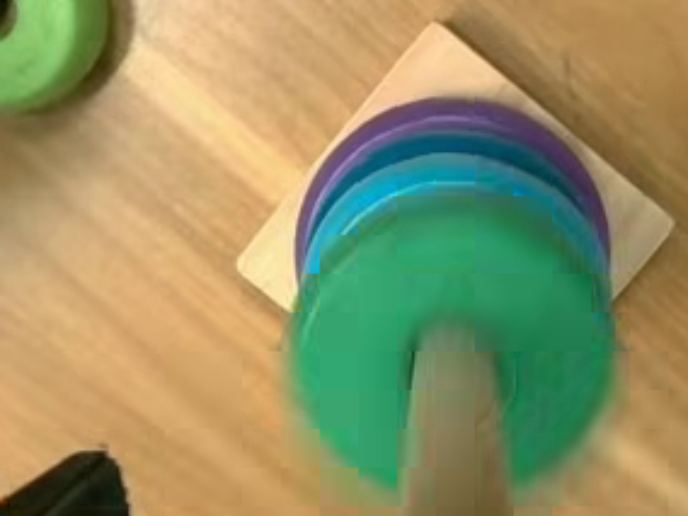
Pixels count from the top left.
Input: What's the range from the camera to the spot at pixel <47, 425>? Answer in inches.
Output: I'd estimate 11.6 inches.
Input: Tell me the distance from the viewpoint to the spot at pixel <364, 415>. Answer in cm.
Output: 17.0 centimetres.
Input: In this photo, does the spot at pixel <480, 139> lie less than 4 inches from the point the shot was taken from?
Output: No.
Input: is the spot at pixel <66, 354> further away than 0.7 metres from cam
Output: No.
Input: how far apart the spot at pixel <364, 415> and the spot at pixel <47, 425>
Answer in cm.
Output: Roughly 15.4 centimetres.
